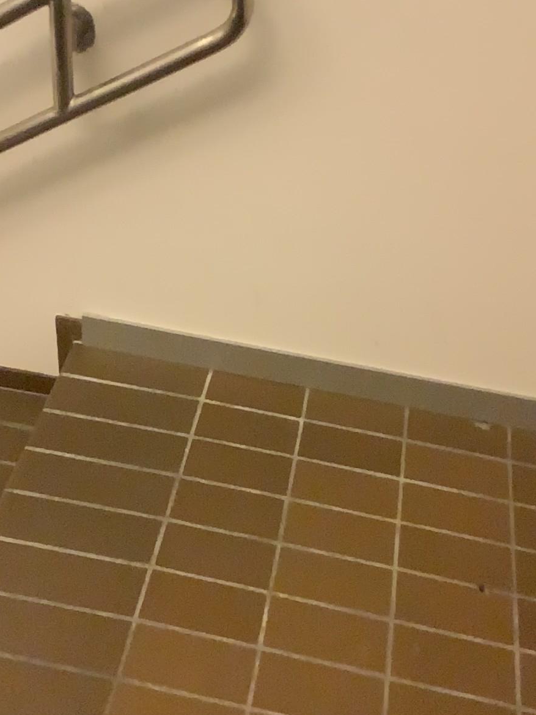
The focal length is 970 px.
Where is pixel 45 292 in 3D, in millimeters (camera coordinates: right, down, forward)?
(-457, -133, 1979)

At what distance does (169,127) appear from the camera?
1.68 meters

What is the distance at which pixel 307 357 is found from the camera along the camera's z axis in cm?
197

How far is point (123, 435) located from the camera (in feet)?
6.14

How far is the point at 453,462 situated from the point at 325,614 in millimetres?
455

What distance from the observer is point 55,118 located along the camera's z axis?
1.70 meters

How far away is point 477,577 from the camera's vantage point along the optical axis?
1.71 m

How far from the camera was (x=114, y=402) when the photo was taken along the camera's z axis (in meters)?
1.94

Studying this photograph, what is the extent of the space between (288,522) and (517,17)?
92 cm

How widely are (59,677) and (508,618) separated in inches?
29.5

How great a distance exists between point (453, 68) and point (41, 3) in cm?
67

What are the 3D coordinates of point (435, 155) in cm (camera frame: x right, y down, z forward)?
(28, -34, 163)

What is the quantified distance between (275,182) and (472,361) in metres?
0.54

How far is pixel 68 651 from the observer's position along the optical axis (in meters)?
1.51

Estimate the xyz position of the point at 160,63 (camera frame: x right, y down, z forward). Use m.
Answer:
(-0.17, -0.48, 1.57)

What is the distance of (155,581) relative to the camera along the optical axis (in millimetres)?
1624

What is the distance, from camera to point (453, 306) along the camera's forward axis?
184cm
